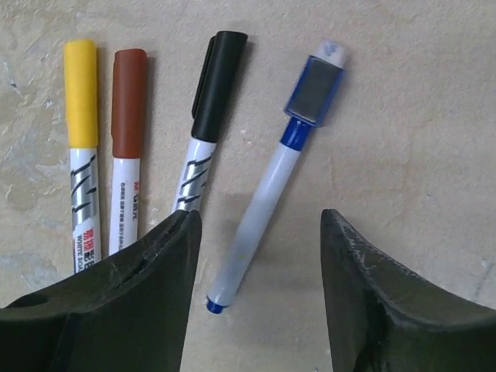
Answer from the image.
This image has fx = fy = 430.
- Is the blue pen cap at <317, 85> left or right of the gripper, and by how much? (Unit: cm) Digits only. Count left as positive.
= -2.0
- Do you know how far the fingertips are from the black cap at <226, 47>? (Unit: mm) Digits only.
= 62
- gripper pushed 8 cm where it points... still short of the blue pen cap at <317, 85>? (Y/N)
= N
